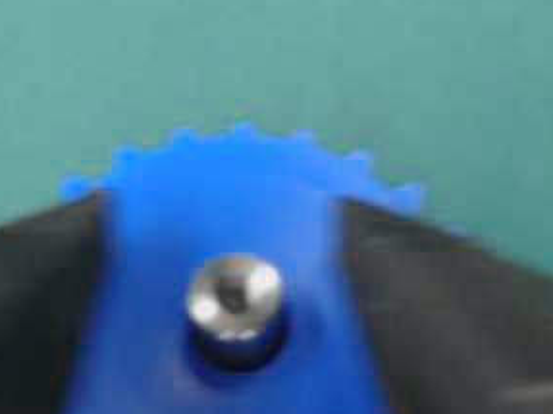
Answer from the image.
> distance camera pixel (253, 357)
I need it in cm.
16.1 centimetres
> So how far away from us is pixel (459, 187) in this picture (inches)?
8.9 inches
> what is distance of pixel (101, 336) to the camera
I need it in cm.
16.5 centimetres
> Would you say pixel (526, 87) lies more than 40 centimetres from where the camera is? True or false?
False
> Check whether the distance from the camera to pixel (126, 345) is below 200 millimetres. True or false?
True
